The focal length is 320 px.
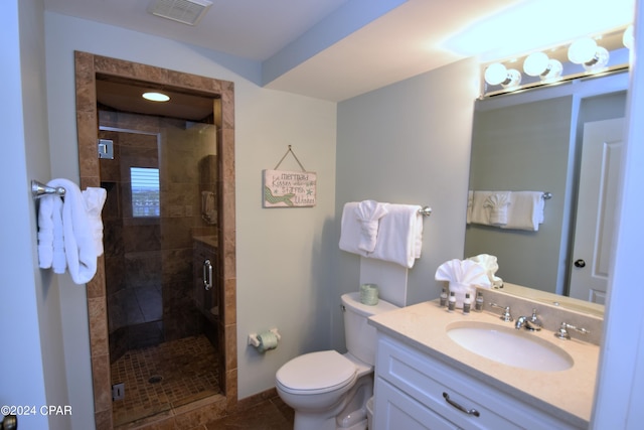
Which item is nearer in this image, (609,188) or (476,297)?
(609,188)

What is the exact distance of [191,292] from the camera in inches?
122

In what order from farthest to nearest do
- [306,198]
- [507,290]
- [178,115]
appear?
[178,115], [306,198], [507,290]

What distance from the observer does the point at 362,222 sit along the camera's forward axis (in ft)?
6.82

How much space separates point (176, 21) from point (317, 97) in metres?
1.06

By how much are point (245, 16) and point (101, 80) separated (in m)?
0.90

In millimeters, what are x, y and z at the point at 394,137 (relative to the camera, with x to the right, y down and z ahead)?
(478, -508, 2080)

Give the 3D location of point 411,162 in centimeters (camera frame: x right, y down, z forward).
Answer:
(56, -33, 198)

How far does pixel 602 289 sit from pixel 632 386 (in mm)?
952

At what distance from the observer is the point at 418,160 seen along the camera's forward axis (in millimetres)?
1938

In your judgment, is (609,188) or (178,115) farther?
(178,115)

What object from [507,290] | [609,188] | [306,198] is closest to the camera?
[609,188]

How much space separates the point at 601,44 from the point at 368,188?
138cm

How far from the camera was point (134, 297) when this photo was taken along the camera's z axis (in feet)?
9.42

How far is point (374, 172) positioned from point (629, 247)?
1.76 metres

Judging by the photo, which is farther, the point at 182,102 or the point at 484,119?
the point at 182,102

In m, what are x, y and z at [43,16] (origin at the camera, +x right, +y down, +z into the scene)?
(-1.32, -0.94, 1.51)

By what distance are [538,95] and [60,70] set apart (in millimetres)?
2301

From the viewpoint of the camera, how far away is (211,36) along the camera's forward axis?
1800 mm

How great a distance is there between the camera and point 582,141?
52.4 inches

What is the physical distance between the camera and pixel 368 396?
6.66 ft

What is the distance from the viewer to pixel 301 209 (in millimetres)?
2441

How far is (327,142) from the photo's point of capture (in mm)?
2531
